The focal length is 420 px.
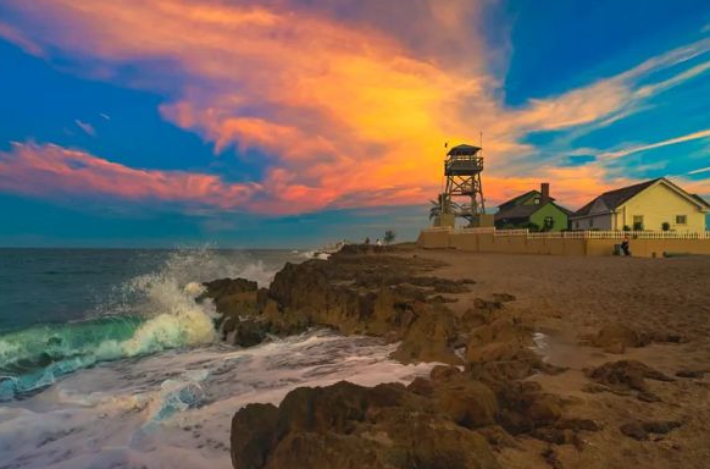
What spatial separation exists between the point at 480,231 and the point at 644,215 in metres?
11.8

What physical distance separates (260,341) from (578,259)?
19541 millimetres

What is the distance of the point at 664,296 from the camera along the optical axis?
463 inches

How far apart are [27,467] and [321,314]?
8448 millimetres

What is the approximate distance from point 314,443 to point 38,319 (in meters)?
17.4

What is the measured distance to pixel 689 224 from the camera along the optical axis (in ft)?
109

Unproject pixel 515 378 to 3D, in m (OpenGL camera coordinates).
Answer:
(2.14, -1.93, -5.67)

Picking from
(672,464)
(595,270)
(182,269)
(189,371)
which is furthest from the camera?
(182,269)

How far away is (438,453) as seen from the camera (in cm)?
302

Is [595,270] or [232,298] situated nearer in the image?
[232,298]

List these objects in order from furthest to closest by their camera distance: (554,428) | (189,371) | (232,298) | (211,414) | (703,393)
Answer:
(232,298), (189,371), (211,414), (703,393), (554,428)

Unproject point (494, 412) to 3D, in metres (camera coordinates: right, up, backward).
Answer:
(1.37, -1.75, -4.14)

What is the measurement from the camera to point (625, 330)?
741 cm

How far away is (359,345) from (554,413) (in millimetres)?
6084

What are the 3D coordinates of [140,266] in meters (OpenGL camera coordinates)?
(-27.50, -4.22, -52.57)

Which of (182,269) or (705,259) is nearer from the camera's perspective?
(705,259)

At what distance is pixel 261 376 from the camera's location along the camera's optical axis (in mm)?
7866

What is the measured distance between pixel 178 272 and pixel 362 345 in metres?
28.1

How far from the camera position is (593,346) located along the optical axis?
7.43 m

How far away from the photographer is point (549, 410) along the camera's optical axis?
423cm

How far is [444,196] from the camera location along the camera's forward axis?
48628 mm

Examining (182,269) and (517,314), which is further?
(182,269)

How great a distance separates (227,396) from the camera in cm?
682
